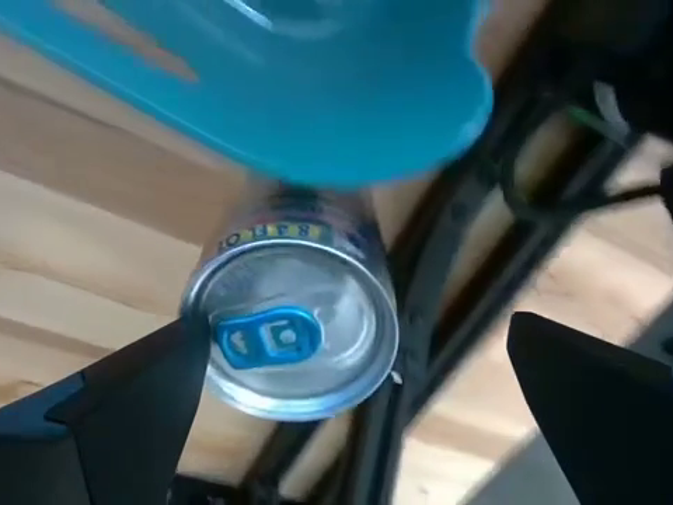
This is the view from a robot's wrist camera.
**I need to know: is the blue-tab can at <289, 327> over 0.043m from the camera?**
Yes.

